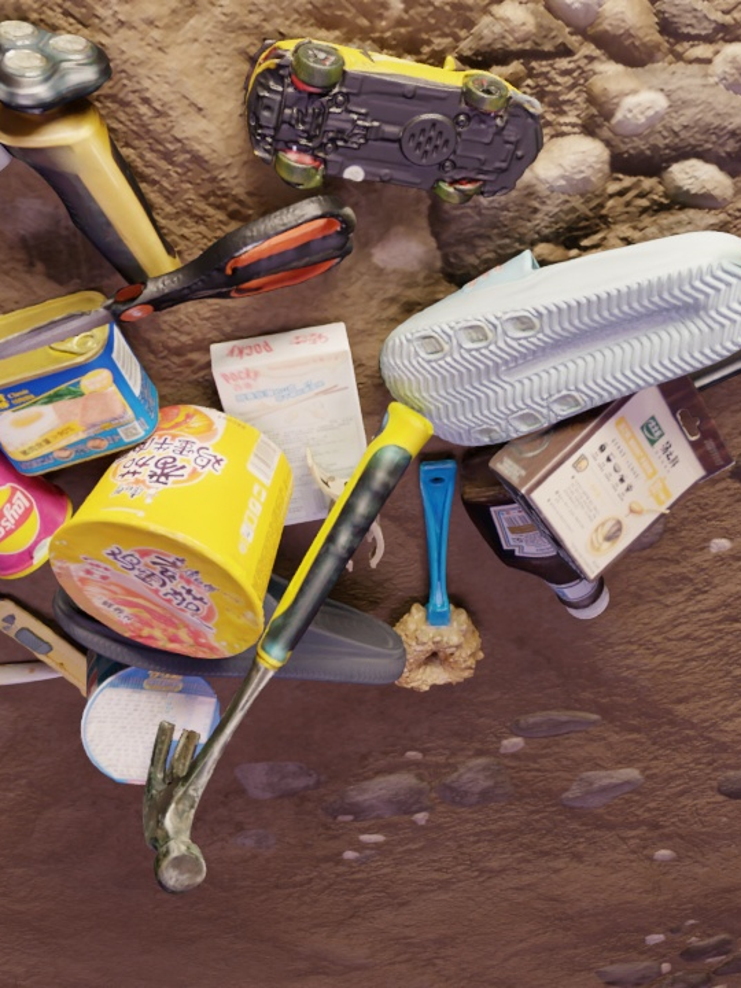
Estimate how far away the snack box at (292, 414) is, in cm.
82.0
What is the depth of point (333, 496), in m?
0.817
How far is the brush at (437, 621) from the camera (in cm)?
95.3
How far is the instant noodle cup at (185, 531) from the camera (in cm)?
78.8
